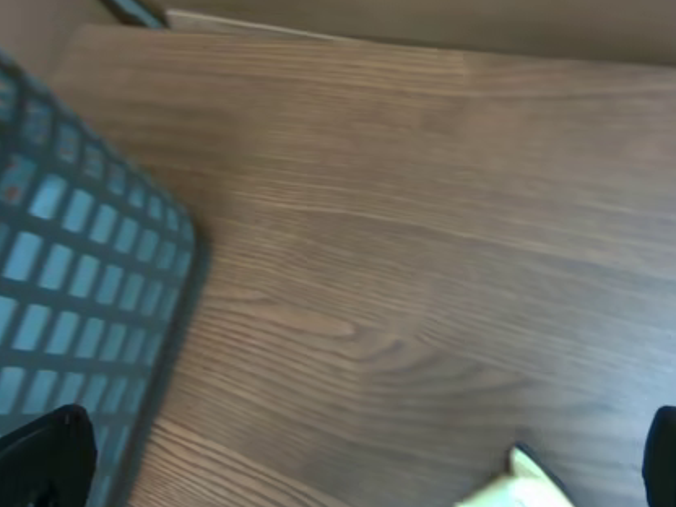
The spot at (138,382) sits 40.5 cm from the camera.
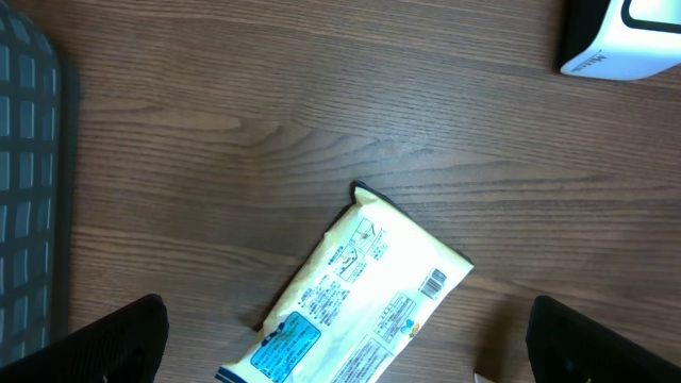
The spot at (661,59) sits 29.1 cm from the camera.
